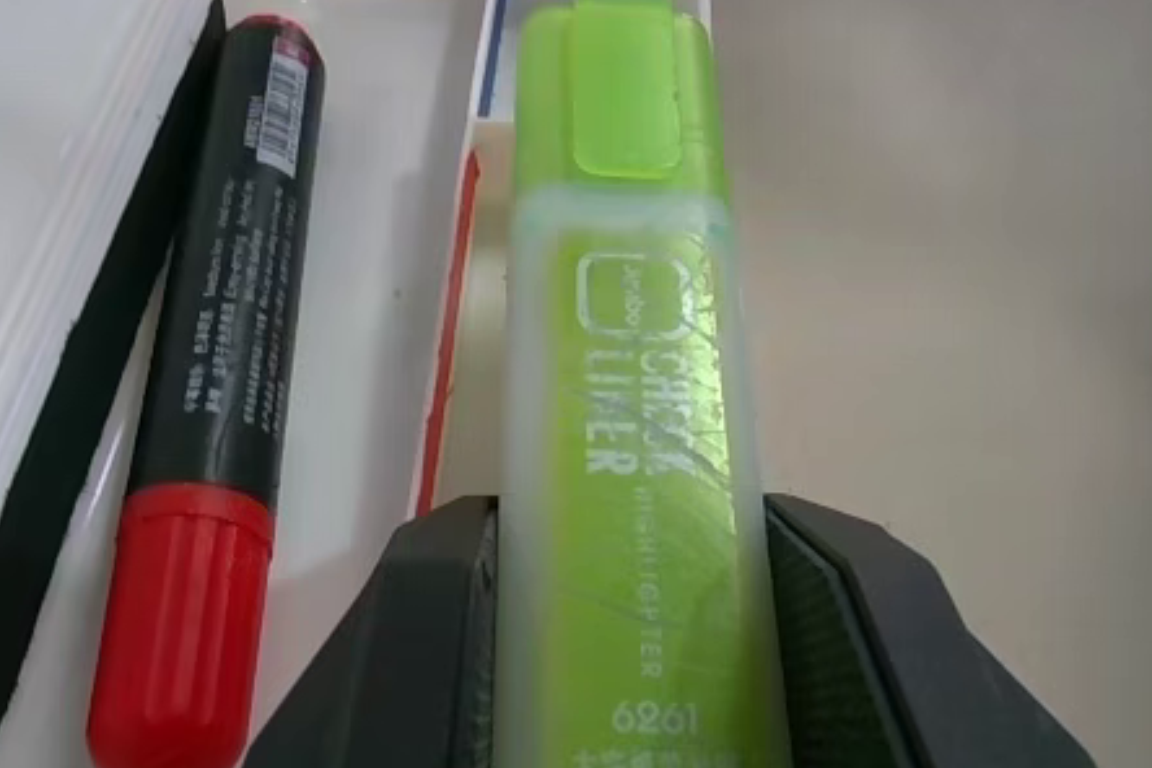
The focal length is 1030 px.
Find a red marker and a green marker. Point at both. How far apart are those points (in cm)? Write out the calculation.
Red marker: pixel (208, 535), depth ≈ 11.7 cm
Green marker: pixel (642, 481), depth ≈ 9.1 cm
Gap in the image plane ≈ 4.8 cm
Depth gap = 11.7 - 9.1 = 2.6 cm
Total distance = √(gap in the image plane² + depth gap²) = √(4.8² + 2.6²) = 5.5 cm
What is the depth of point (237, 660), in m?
0.114
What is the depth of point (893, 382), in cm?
15.5
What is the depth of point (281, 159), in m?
0.147
